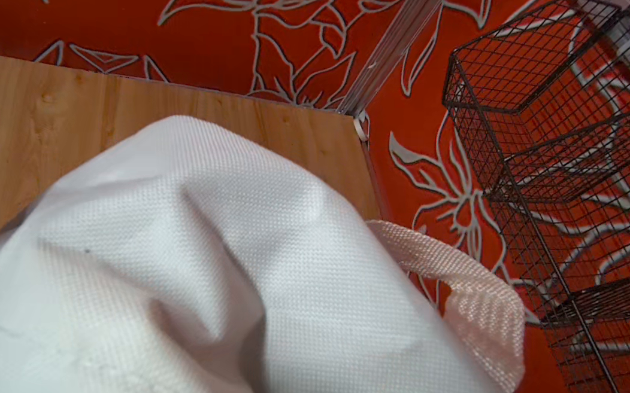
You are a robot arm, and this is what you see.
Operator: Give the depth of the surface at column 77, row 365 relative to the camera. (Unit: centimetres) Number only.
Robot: 7.8
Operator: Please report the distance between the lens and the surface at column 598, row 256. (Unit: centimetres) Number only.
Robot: 45.7
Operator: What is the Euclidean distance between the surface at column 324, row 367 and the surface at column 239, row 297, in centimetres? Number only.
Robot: 2.9
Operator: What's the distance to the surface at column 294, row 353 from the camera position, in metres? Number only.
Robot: 0.111
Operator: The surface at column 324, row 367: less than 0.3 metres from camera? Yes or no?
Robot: Yes.
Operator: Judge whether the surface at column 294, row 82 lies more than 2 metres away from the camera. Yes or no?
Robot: No.
